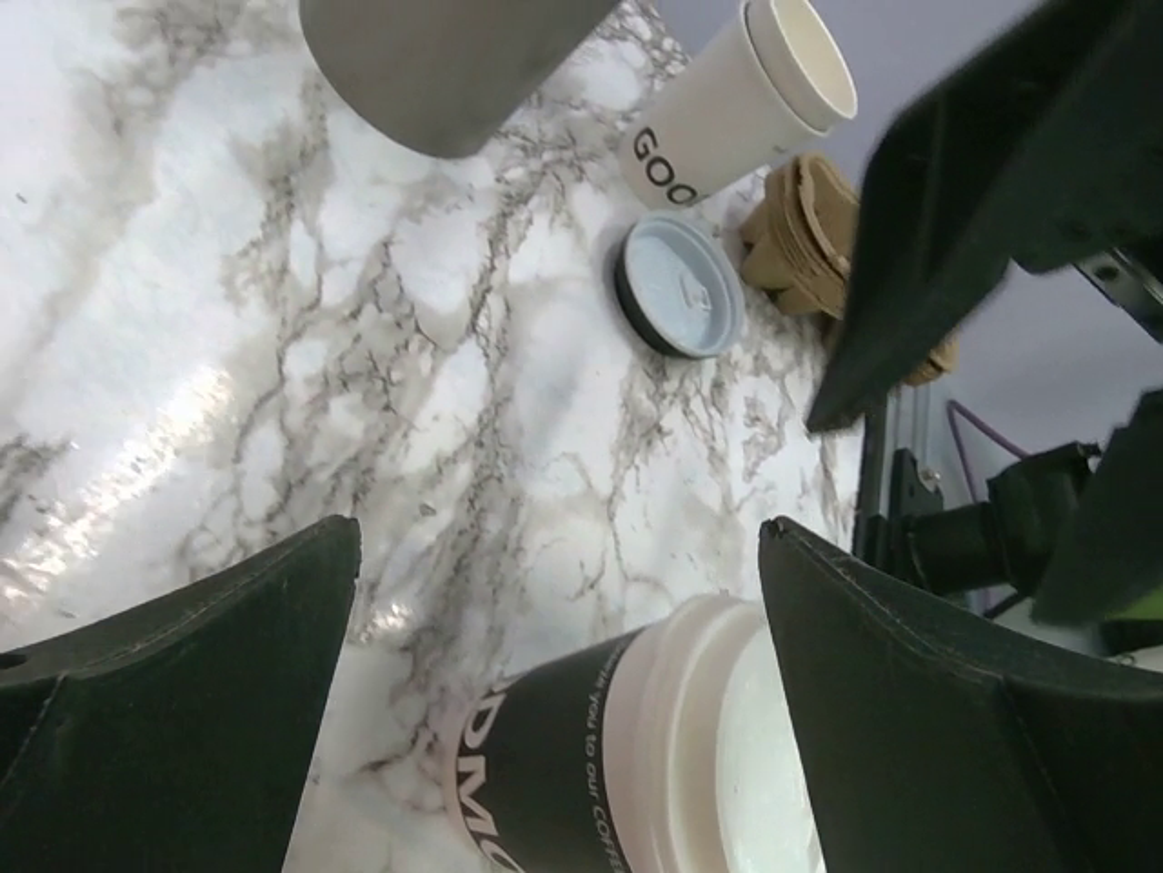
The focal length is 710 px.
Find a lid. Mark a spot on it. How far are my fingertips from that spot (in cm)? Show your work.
Where the fingertips would meet: pixel (555, 535), depth ≈ 14.9 cm
Lid: pixel (680, 295), depth ≈ 43.0 cm
Forward = object depth − fingertip depth = 43.0 − 14.9 = 28.1 cm
Right of the fingertips ≈ 6.3 cm
Down from the fingertips ≈ -10.9 cm
Total distance = √(forward² + right² + down²) = √(28.1² + 6.3² + (-10.9)²) = 30.8 cm
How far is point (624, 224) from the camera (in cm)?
43.9
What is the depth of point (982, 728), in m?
0.067
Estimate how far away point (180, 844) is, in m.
0.086
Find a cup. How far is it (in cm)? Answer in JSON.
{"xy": [716, 122], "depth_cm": 40.4}
